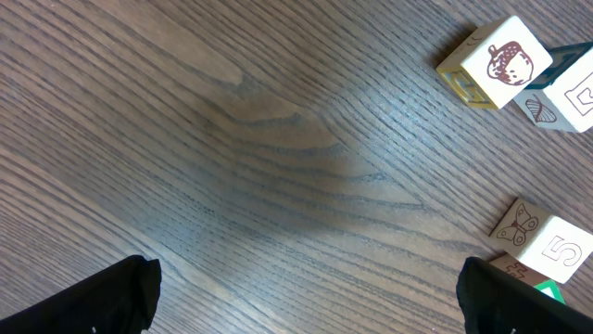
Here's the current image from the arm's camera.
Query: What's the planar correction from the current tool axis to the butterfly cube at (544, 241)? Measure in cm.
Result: right by 13.2 cm, then down by 3.3 cm
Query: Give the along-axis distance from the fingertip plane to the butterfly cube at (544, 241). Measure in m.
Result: 0.055 m
